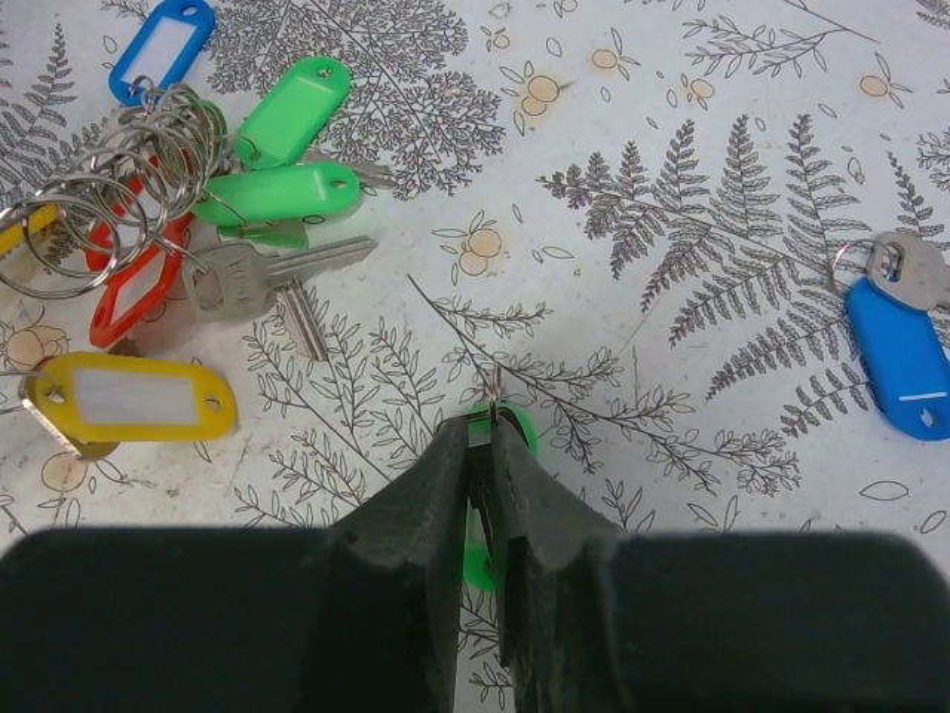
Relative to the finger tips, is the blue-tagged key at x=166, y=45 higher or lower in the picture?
higher
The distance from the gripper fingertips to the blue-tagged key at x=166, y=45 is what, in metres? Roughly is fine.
roughly 0.17 m
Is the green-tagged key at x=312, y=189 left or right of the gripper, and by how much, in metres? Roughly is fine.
left by 0.05 m
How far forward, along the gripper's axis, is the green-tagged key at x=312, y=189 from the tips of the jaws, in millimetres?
roughly 70 mm
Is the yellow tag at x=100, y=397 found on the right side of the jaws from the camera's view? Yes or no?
no
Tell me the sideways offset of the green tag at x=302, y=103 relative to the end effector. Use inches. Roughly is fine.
left by 2 in
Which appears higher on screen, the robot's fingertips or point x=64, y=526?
the robot's fingertips
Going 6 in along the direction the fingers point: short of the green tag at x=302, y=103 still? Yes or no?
no
